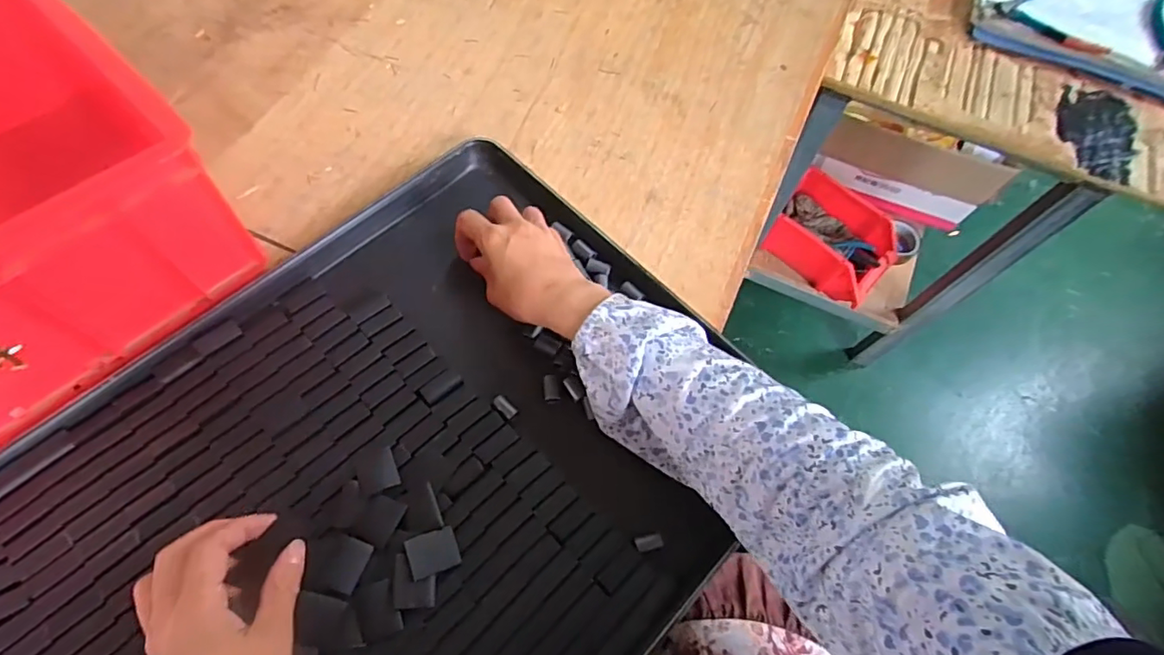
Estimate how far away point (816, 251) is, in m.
1.09
